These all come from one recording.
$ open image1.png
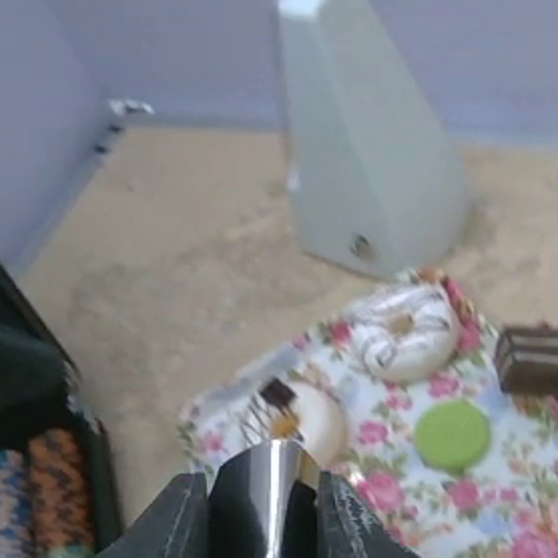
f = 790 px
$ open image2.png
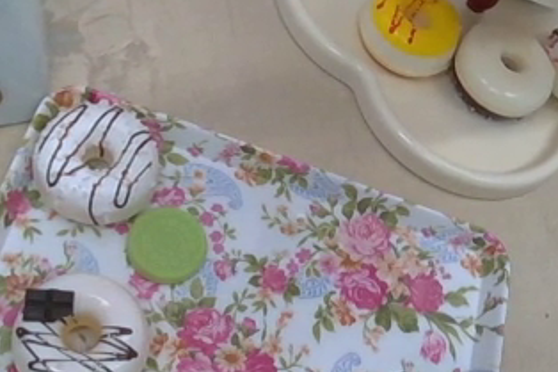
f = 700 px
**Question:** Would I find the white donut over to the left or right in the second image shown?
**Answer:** Left.

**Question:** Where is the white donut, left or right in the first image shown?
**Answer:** Right.

